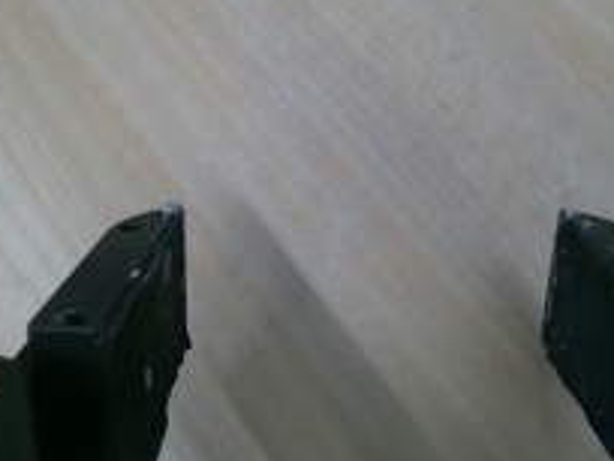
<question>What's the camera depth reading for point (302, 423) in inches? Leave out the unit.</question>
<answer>4.6</answer>
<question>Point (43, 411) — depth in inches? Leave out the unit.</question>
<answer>2.7</answer>
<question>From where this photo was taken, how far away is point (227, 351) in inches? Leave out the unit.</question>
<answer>4.7</answer>
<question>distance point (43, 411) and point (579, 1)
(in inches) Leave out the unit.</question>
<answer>4.7</answer>
